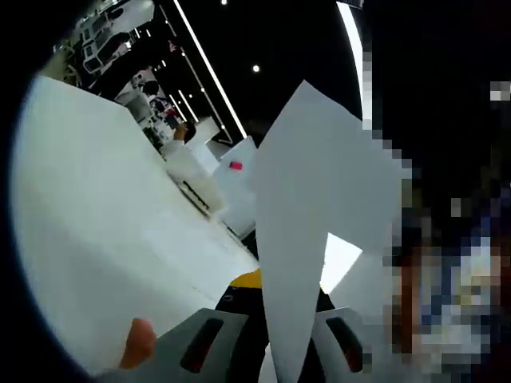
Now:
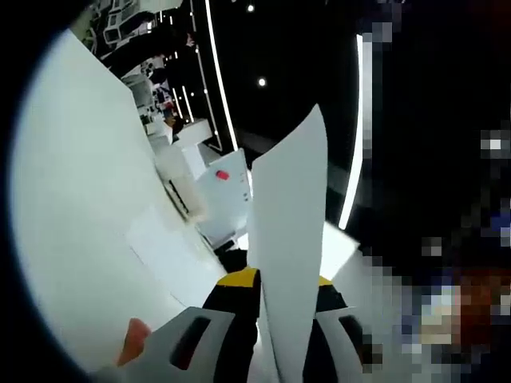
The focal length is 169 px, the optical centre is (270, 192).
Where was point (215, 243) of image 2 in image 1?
[241, 234]
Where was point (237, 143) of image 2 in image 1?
[246, 131]
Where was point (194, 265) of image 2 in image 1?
[218, 256]
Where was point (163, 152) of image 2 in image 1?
[172, 157]
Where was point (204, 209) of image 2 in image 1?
[223, 202]
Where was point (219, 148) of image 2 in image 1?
[229, 140]
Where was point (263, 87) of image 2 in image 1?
[258, 73]
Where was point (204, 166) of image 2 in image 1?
[216, 161]
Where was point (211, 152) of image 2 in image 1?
[221, 147]
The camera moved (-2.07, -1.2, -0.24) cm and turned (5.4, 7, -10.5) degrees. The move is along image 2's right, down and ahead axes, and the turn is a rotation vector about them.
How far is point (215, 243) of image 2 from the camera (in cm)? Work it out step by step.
Match in image 1: (241, 234)
Lens distortion: small
Corrected for the turn = (241, 234) rotated by (-5.4, -7, 10.5) degrees = (209, 245)
Parallax in x = 209 − 215 = -6 px, too small to triangulate
Depth by eye ≈ 161.8 cm
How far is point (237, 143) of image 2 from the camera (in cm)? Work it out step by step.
Match in image 1: (246, 131)
Lens distortion: small
Corrected for the turn = (246, 131) rotated by (-5.4, -7, 10.5) degrees = (236, 142)
Parallax in x = 236 − 237 = -1 px, too small to triangulate
Depth by eye ≈ 453.3 cm
